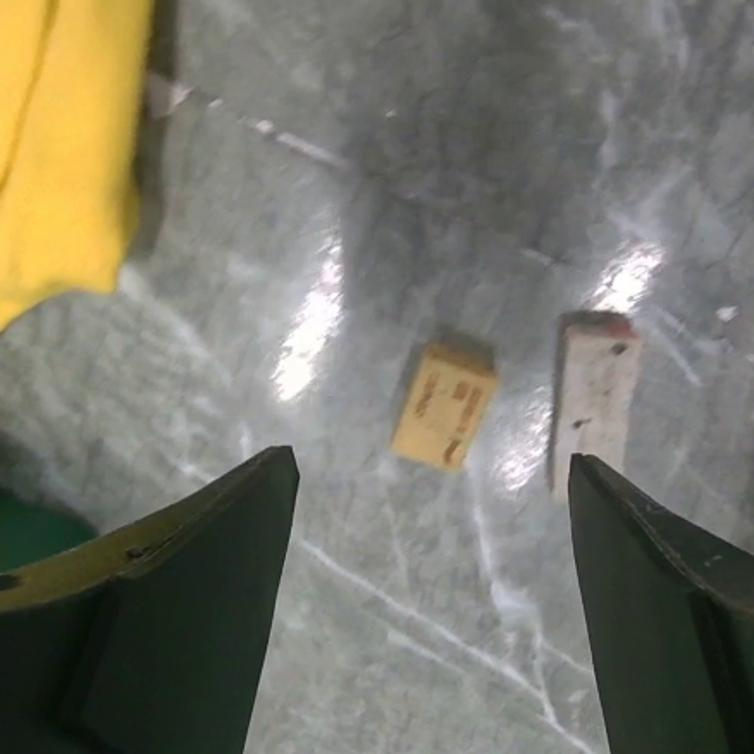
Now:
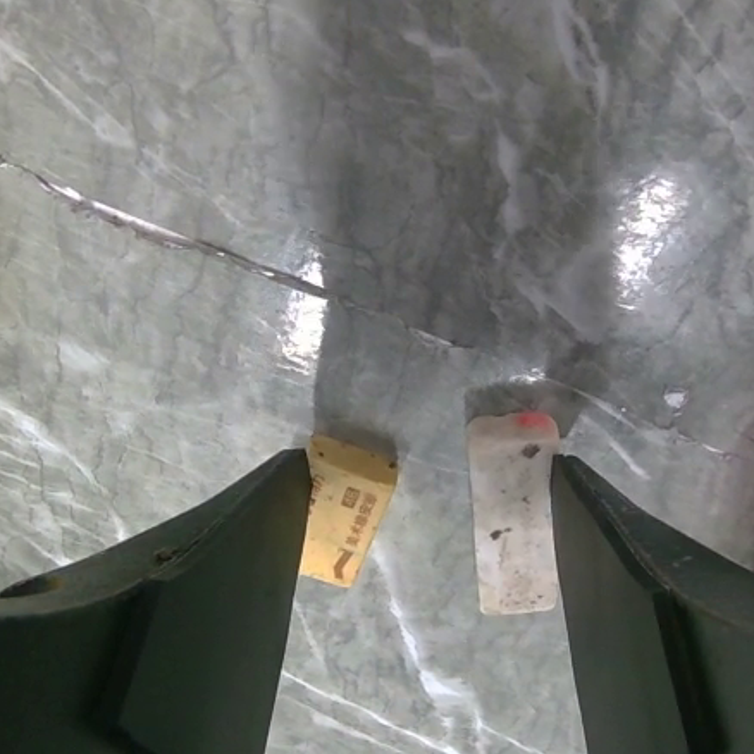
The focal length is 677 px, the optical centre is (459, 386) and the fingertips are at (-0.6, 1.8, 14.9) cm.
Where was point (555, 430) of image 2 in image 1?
[636, 334]
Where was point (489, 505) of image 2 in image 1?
[577, 396]
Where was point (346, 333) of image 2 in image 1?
[468, 250]
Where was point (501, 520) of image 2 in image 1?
[584, 411]
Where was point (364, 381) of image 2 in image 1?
[477, 293]
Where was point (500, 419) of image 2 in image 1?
[587, 326]
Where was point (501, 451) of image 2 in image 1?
[596, 347]
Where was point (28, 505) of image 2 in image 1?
[168, 410]
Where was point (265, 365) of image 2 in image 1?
[397, 278]
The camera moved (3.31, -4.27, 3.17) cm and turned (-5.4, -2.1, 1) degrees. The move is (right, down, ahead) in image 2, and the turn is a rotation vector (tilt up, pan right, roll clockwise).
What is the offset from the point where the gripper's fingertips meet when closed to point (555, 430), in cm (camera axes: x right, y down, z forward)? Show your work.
Same point in image 1: (636, 334)
Lens distortion: small
Corrected for the turn = (636, 334) rotated by (5.4, 2.1, -1) degrees = (664, 265)
Parallax in y = 265 - 430 = -165 px
Pixels from centre = 265 - 386 = -121 px
Depth = (focal length * move down - pixels from centre * move ahead) / parallax = (677 * (-4.27) - (-121) * 3.17) / (-165) = (-2890.79 - (-383.57)) / (-165) = -2507.22 / (-165) = 15.2 cm
Right of the camera = (x - centre x) * depth / focal length = (555 - 459) * 15.2 / 677 = 2.2 cm
Down from the camera = (y - centre y) * depth / focal length = (430 - 386) * 15.2 / 677 = 1.0 cm
Offset = (right, down, depth) - fingertips = (2.2, 1.0, 15.2) - (-0.6, 1.8, 14.9) = (2.8, -0.8, 0.3) cm
Between the fingers? maybe
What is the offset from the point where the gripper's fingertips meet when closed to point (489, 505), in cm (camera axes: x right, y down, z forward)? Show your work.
Same point in image 1: (577, 396)
Lens distortion: small
Corrected for the turn = (577, 396) rotated by (5.4, 2.1, -1) degrees = (603, 330)
Parallax in y = 330 - 505 = -175 px
Pixels from centre = 330 - 386 = -56 px
Depth = (focal length * move down - pixels from centre * move ahead) / parallax = (677 * (-4.27) - (-56) * 3.17) / (-175) = (-2890.79 - (-177.52)) / (-175) = -2713.27 / (-175) = 15.5 cm
Right of the camera = (x - centre x) * depth / focal length = (489 - 459) * 15.5 / 677 = 0.7 cm
Down from the camera = (y - centre y) * depth / focal length = (505 - 386) * 15.5 / 677 = 2.7 cm
Offset = (right, down, depth) - fingertips = (0.7, 2.7, 15.5) - (-0.6, 1.8, 14.9) = (1.3, 0.9, 0.6) cm
Between the fingers? maybe
